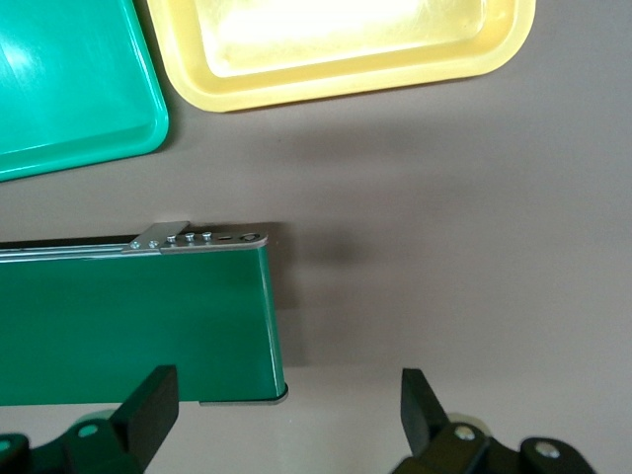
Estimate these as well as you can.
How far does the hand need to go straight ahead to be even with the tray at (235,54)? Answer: Around 6.4 inches
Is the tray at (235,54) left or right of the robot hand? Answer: Left
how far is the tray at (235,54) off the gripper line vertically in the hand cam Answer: Up by 7.4 inches
